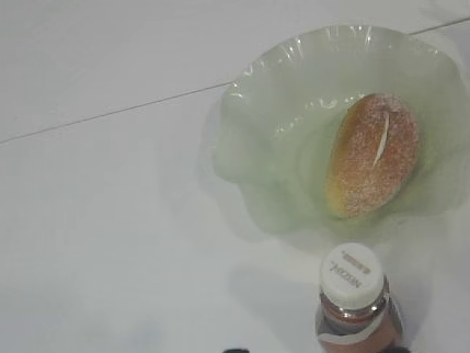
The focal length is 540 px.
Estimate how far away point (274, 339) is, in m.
0.426
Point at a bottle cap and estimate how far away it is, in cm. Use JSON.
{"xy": [351, 271], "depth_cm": 26.4}
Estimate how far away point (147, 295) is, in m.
0.457
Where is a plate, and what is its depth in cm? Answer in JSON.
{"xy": [283, 110], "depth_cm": 49.4}
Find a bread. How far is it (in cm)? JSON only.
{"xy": [375, 148], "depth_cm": 41.3}
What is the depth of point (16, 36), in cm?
61.7
